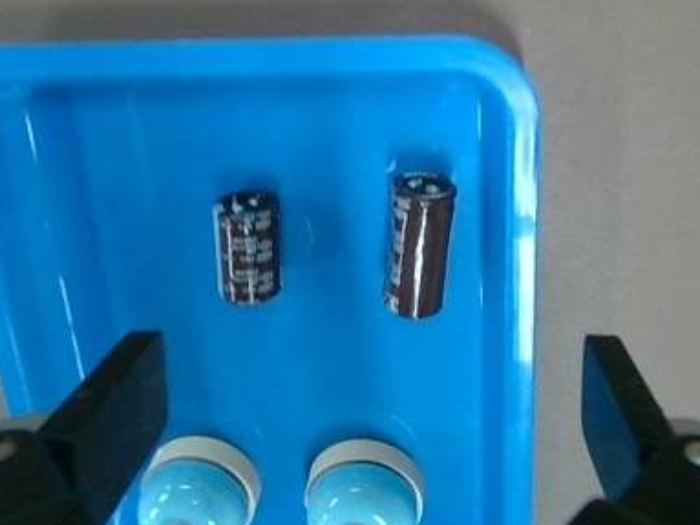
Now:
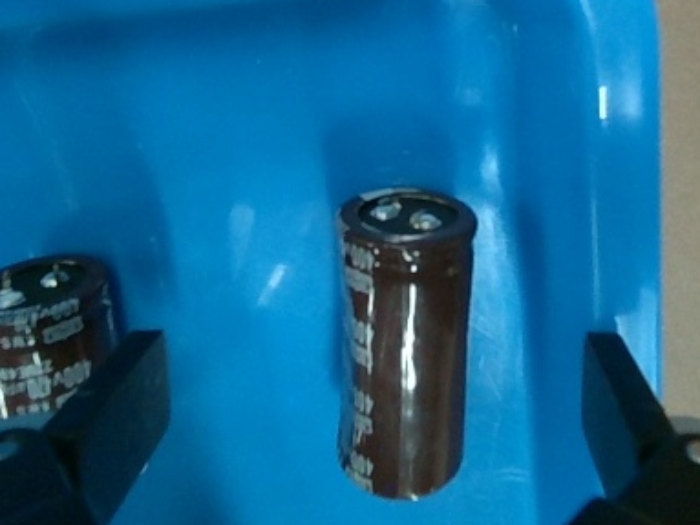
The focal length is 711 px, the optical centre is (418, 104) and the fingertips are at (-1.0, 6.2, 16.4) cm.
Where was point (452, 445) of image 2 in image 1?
[438, 294]
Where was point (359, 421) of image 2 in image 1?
[394, 279]
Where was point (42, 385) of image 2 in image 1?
[252, 247]
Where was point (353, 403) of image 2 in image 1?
[392, 270]
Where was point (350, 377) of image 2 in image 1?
[392, 258]
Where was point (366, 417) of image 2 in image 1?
[397, 277]
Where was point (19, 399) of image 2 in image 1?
[241, 253]
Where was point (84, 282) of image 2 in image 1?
[270, 204]
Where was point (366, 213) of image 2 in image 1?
[405, 183]
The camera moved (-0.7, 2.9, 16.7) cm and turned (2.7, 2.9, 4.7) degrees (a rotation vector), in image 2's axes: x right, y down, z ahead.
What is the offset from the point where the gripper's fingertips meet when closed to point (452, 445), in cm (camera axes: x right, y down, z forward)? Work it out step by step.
In image 1: (438, 294)
Lens distortion: small
Without the rotation = (438, 294) rotated by (-2.7, -2.9, -4.7) degrees = (419, 329)
Disparity in y = 329 - 445 = -116 px
Pixels from centre = 329 - 104 = 225 px
Depth = (focal length * move down - pixels from centre * move ahead) / disparity = (711 * 2.9 - 225 * 16.7) / (-116) = (2061.9 - 3757.5) / (-116) = -1695.6 / (-116) = 14.6 cm
Right of the camera = (x - centre x) * depth / focal length = (452 - 418) * 14.6 / 711 = 0.7 cm
Down from the camera = (y - centre y) * depth / focal length = (445 - 104) * 14.6 / 711 = 7.0 cm
Offset = (right, down, depth) - fingertips = (0.7, 7.0, 14.6) - (-1.0, 6.2, 16.4) = (1.7, 0.8, -1.8) cm
Between the fingers? yes
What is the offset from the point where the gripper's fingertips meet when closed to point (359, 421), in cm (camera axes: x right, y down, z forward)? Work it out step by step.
In image 1: (394, 279)
Lens distortion: small
Without the rotation = (394, 279) rotated by (-2.7, -2.9, -4.7) degrees = (373, 318)
Disparity in y = 318 - 421 = -103 px
Pixels from centre = 318 - 104 = 214 px
Depth = (focal length * move down - pixels from centre * move ahead) / disparity = (711 * 2.9 - 214 * 16.7) / (-103) = (2061.9 - 3573.8) / (-103) = -1511.9 / (-103) = 14.7 cm
Right of the camera = (x - centre x) * depth / focal length = (359 - 418) * 14.7 / 711 = -1.2 cm
Down from the camera = (y - centre y) * depth / focal length = (421 - 104) * 14.7 / 711 = 6.6 cm
Offset = (right, down, depth) - fingertips = (-1.2, 6.6, 14.7) - (-1.0, 6.2, 16.4) = (-0.2, 0.4, -1.7) cm
Between the fingers? yes
